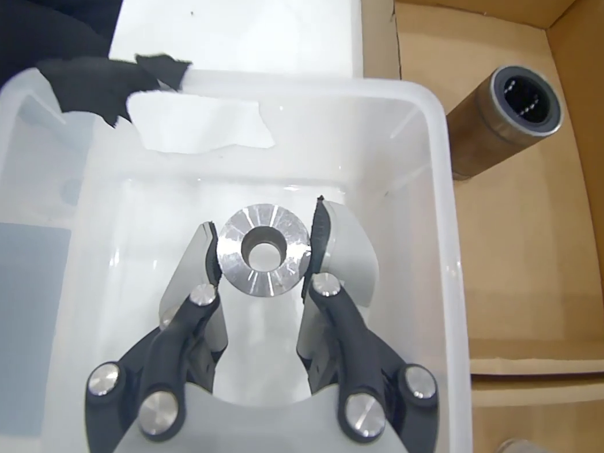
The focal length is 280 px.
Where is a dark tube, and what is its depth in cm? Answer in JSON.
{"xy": [501, 114], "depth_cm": 14.8}
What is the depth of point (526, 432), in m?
0.17
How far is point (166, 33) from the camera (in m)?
0.24
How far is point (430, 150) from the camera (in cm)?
11.5
